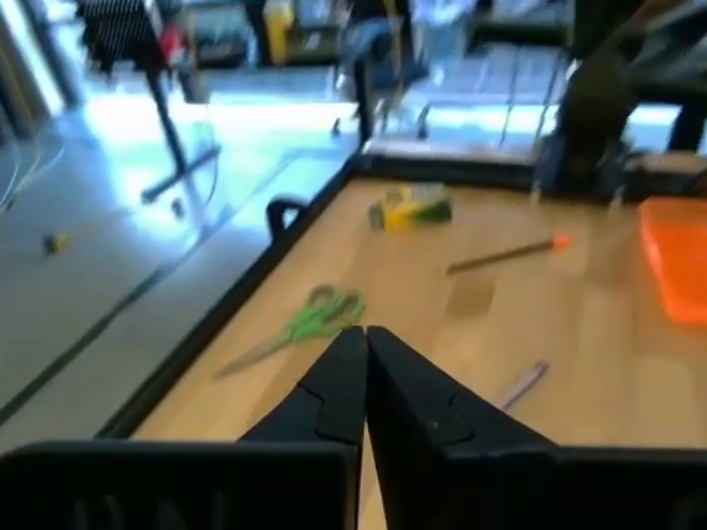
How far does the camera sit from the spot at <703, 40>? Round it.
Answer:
92 centimeters
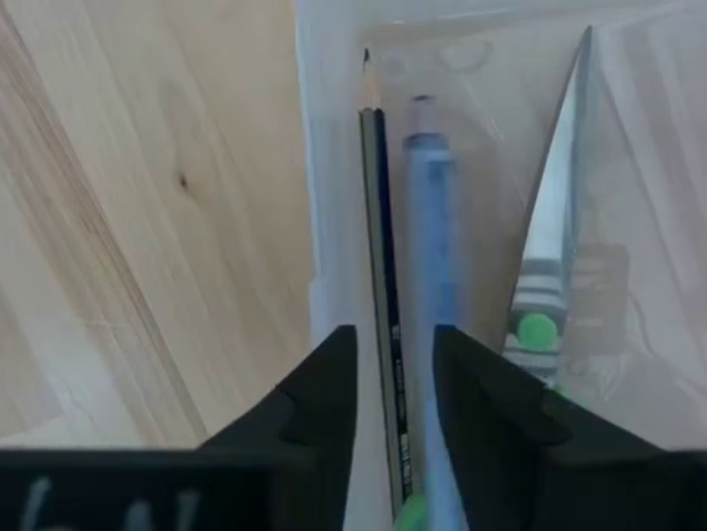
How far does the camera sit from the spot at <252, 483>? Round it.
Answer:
4 centimeters
